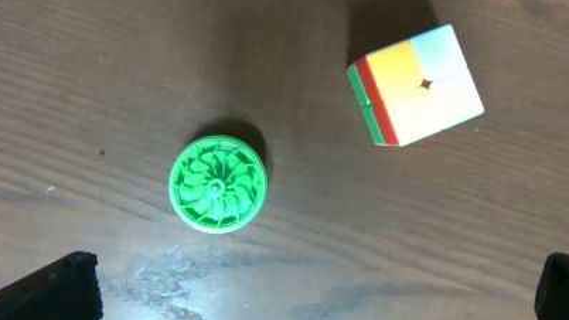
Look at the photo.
Query: Going sideways from the right border of the picture to the green round toy, would the path cross the multicoloured cube located at (411,80)'s horizontal position?
Result: yes
Query: If the multicoloured cube located at (411,80) slid a bit rightward in the camera's view, would the room between it and the gripper become larger or smaller?
Result: larger
Query: To line up the gripper with the green round toy, which way, right or left, should the gripper be moved in the camera's view?
Result: left
